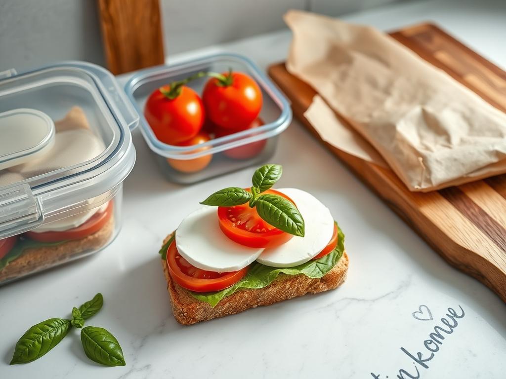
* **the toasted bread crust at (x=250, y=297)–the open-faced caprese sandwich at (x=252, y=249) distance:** 3 centimeters.
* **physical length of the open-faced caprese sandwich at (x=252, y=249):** 11 centimeters.
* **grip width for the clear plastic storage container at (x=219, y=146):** 11 centimeters.
